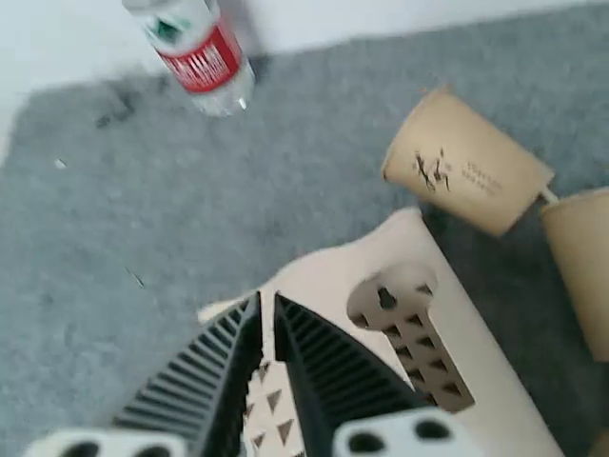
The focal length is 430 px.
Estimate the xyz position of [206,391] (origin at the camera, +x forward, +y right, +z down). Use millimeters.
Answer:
(90, -18, 35)

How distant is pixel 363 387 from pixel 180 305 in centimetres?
26.7

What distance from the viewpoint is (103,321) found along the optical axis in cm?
34.9

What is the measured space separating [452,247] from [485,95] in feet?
0.427

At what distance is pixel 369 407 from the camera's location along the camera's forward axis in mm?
87

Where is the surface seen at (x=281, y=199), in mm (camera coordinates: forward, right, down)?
(352, -11, -20)

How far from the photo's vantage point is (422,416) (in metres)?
0.077

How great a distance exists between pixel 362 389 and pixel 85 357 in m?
0.315

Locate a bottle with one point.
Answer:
(195, 52)

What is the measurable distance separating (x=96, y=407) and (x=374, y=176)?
27.2 cm

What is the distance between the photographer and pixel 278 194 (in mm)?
354

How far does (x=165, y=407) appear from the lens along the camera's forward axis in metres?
0.086

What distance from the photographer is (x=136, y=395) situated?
8.9 centimetres

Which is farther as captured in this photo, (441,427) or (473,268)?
(473,268)

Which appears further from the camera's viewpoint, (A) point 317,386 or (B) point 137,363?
(B) point 137,363

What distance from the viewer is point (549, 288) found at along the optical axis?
0.277 meters

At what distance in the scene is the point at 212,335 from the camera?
0.358 feet
